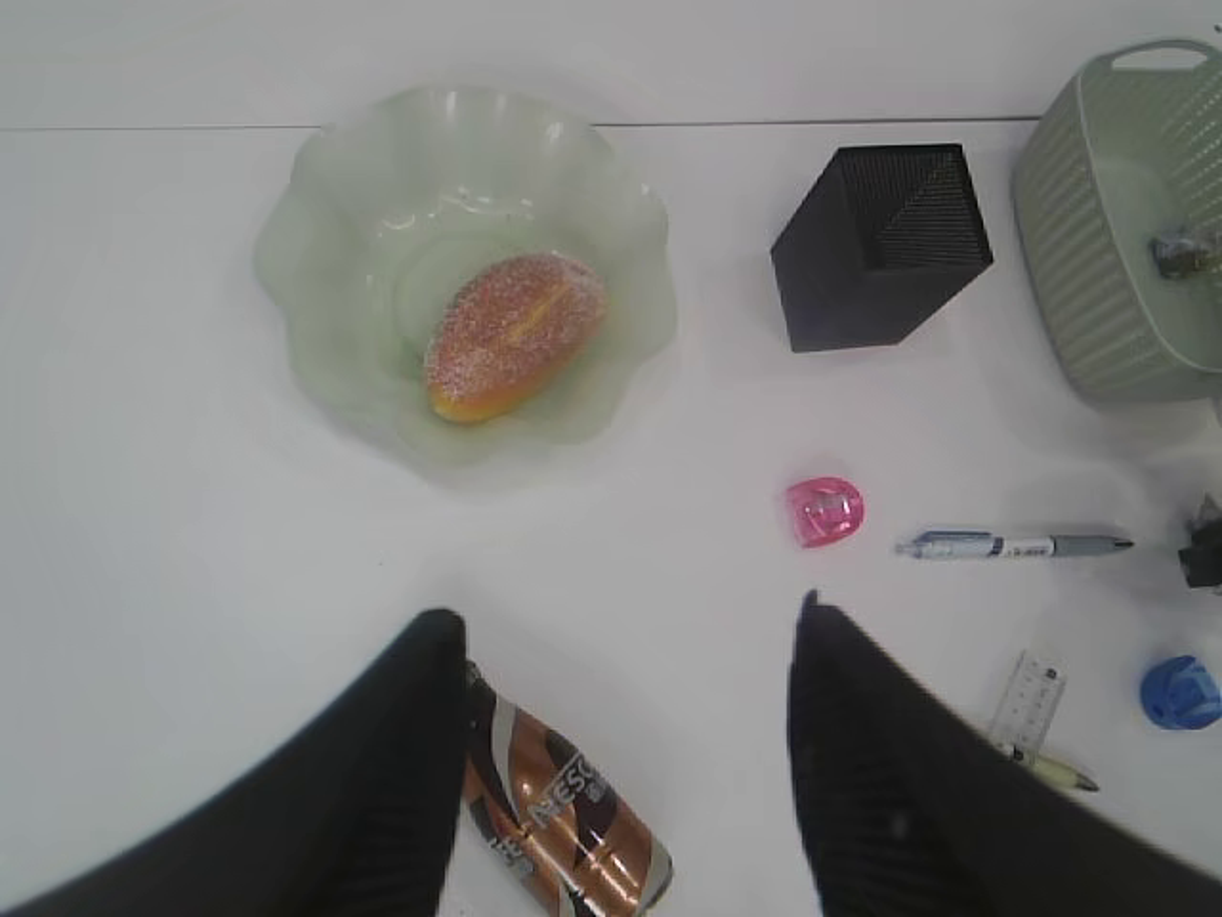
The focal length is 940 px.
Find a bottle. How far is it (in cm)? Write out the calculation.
Pixel: (545, 810)
Endpoints: (491, 847), (587, 760)
Span in pixels = √((587 − 491)² + (847 − 760)²) = 130 px
Real span ≈ 5.6 cm
Distance = focal length × real span ÷ span in pixels = 940 × 5.6 ÷ 130 = 40.5 cm
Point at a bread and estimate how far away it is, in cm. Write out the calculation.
Pixel: (516, 325)
Endpoints: (432, 404), (581, 264)
Span in pixels = √((581 − 432)² + (404 − 264)²) = 204 px
Real span ≈ 11.0 cm
Distance = focal length × real span ÷ span in pixels = 940 × 11.0 ÷ 204 = 50.7 cm
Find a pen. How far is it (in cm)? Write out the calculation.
Pixel: (936, 545)
Endpoints: (898, 545), (1133, 545)
Span in pixels = 1133 − 898 = 235 px
Real span ≈ 14.2 cm
Distance = focal length × real span ÷ span in pixels = 940 × 14.2 ÷ 235 = 56.8 cm
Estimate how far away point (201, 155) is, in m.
0.543
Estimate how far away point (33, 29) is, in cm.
54.8
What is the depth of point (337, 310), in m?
0.503
